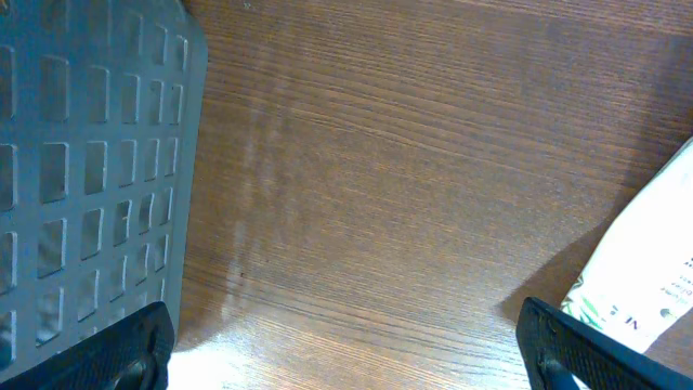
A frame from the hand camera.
Query: How big is the sideways gap from the hand to the white tube at (629, 297), and which way?
Result: 20.5 cm to the right.
Query: How far forward of the tool tip is the white tube at (629, 297), along the tool axis?
Result: Around 12.4 cm.
